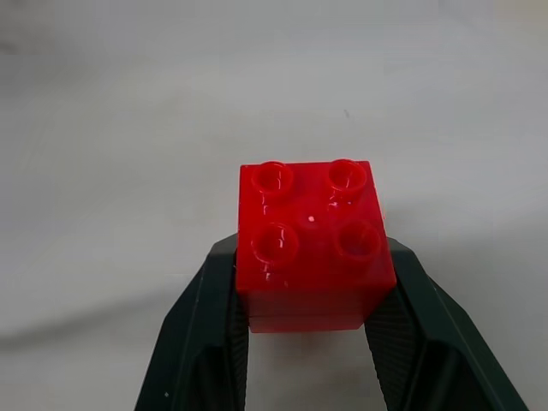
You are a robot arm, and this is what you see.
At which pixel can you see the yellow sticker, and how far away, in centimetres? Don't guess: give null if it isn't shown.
null
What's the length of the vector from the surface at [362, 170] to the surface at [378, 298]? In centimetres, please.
2.8
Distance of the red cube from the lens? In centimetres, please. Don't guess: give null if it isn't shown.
6.9
